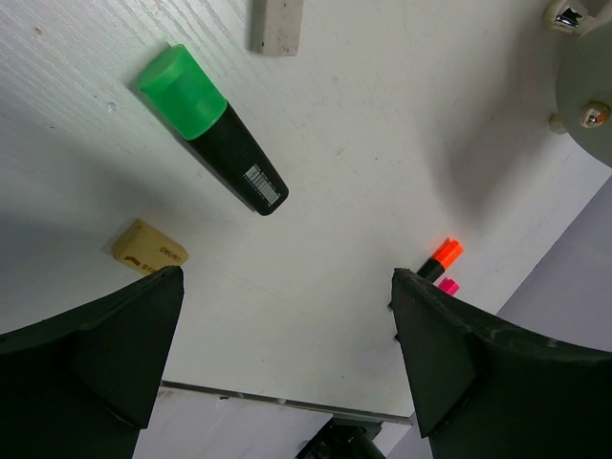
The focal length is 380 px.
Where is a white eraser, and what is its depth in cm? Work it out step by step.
Position in the image: (278, 23)
Edges: (251, 26), (299, 29)
Apparent span = √((299 − 251)² + (29 − 26)²) = 48 px
True span ≈ 2.3 cm
Distance = focal length × true span ÷ apparent span = 380 × 2.3 ÷ 48 = 18.2 cm
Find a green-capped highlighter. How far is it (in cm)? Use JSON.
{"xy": [211, 143], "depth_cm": 17.9}
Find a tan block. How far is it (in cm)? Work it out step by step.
Position in the image: (148, 251)
Edges: (137, 270), (161, 232)
Apparent span = √((161 − 137)² + (270 − 232)²) = 45 px
True span ≈ 2.3 cm
Distance = focal length × true span ÷ apparent span = 380 × 2.3 ÷ 45 = 19.4 cm
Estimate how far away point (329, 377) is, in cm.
42.7
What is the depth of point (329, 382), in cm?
43.5
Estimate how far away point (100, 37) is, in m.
0.14
